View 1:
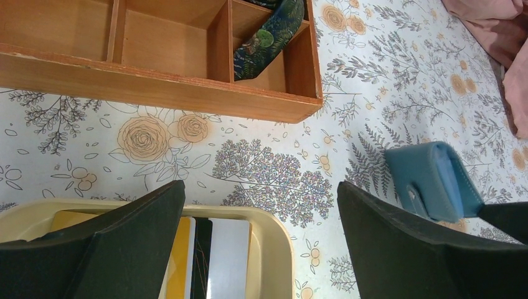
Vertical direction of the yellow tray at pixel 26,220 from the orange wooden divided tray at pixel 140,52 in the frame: down
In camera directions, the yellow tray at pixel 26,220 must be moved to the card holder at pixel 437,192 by 30 centimeters right, 1 centimeter up and 7 centimeters forward.
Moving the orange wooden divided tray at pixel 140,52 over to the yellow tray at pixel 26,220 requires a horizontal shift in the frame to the left.
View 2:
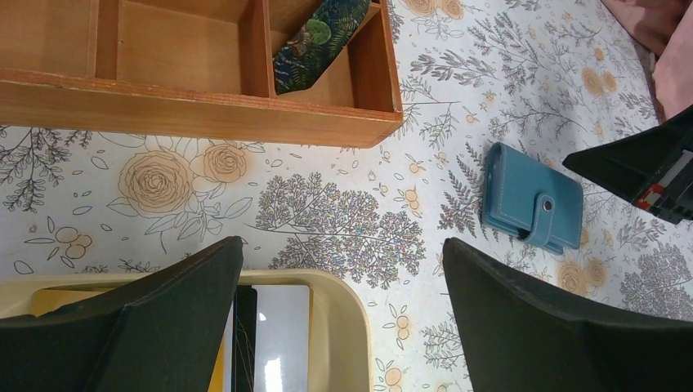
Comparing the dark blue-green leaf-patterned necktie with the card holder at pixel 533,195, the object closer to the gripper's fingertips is the dark blue-green leaf-patterned necktie.
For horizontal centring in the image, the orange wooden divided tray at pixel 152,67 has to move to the right.
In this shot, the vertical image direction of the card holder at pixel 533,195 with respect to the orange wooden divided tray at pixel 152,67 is down.
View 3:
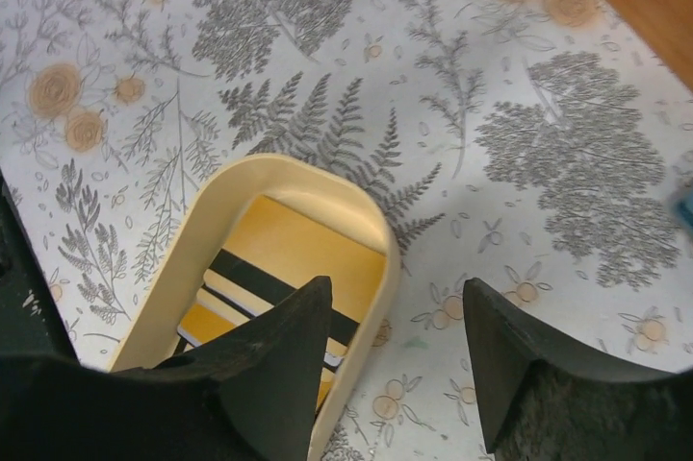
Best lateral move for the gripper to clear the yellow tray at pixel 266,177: right.
